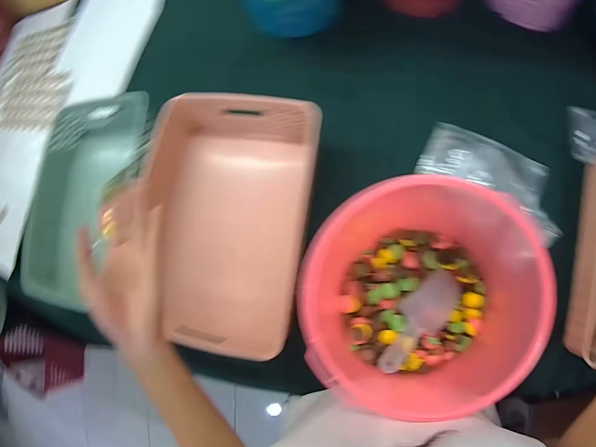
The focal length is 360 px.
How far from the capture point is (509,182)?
43.7cm

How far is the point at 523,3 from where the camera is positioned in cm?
43.7

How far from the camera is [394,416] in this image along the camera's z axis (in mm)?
266

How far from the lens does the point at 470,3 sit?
51.4 cm

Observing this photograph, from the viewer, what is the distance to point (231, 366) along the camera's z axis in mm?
466

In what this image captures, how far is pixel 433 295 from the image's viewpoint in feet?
1.333

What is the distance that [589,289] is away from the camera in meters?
0.330

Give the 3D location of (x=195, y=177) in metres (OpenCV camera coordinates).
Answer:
(-0.151, -0.061, 0.511)

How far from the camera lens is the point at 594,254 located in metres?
0.336

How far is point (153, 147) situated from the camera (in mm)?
474

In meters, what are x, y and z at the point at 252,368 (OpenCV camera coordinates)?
(-0.069, 0.195, 0.465)
